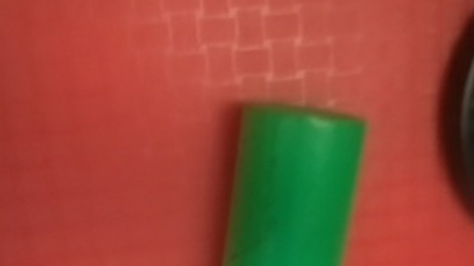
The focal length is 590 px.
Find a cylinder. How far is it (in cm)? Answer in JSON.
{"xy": [288, 234], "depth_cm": 13.1}
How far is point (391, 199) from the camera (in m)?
0.17
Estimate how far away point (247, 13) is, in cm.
14.3
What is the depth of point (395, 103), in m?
0.16
